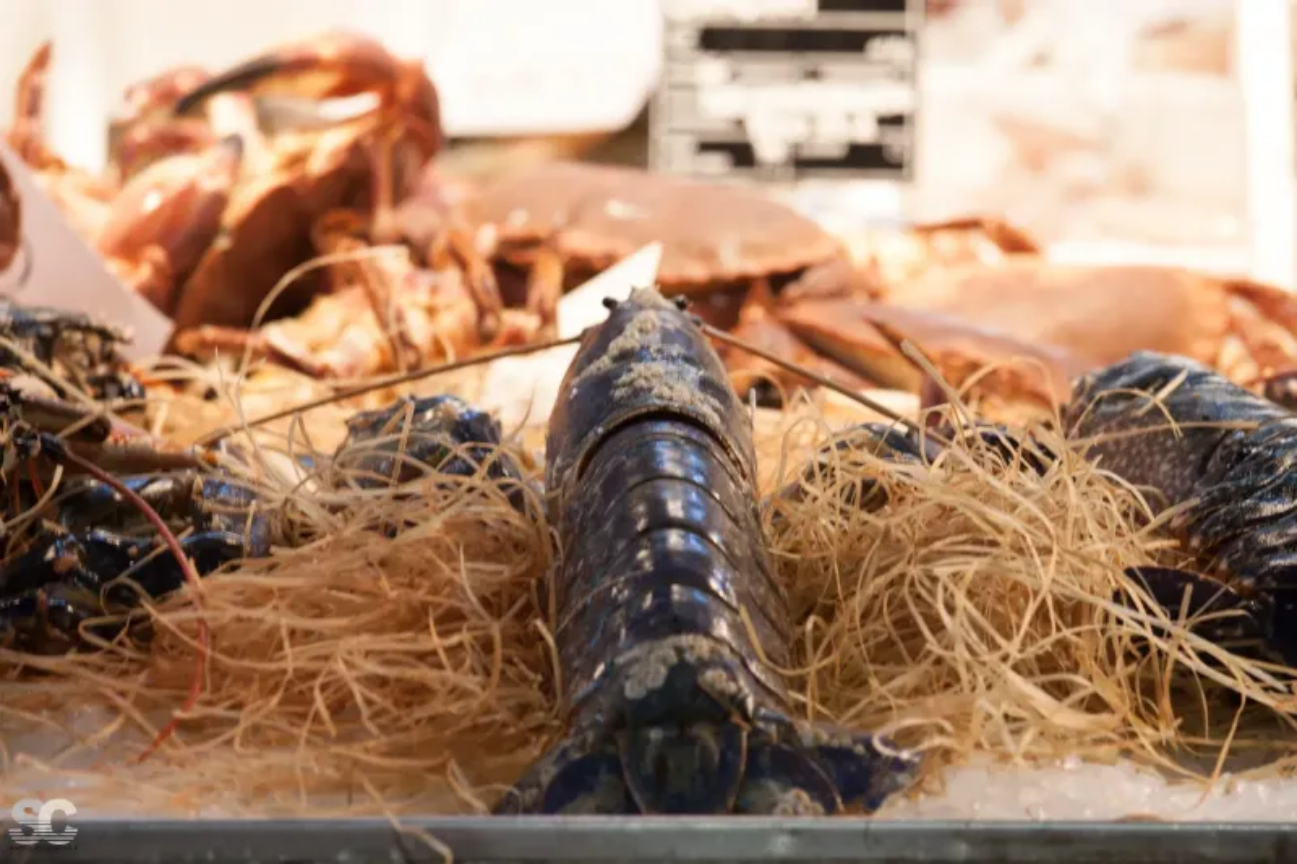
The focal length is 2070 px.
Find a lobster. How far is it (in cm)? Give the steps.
Location: (675, 600)
Opposite edges: (612, 303), (719, 809)
Size in the image = √((719 − 612)² + (809 − 303)²) = 517 px
Physical size ≈ 18.0 cm
Depth = focal length × physical size ÷ size in the image = 2070 × 18.0 ÷ 517 = 72.1 cm
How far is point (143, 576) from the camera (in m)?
0.849
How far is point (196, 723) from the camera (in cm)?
78.3
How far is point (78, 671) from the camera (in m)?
0.800
